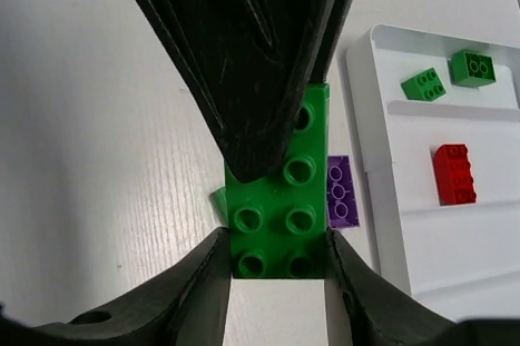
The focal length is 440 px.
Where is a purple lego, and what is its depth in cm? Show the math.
Position in the image: (339, 187)
Edges: (337, 156), (344, 227)
Size in the image = √((344 − 337)² + (227 − 156)²) = 71 px
Actual size ≈ 6.3 cm
Depth = focal length × actual size / size in the image = 440 × 6.3 / 71 = 39.0 cm
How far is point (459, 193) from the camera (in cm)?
44.3
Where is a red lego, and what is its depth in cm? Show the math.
Position in the image: (453, 176)
Edges: (447, 145), (459, 204)
Size in the image = √((459 − 447)² + (204 − 145)²) = 60 px
Actual size ≈ 6.2 cm
Depth = focal length × actual size / size in the image = 440 × 6.2 / 60 = 45.5 cm
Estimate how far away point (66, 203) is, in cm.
29.4
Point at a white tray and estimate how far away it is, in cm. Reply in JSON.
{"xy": [498, 256], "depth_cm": 48.2}
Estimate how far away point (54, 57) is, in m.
0.308
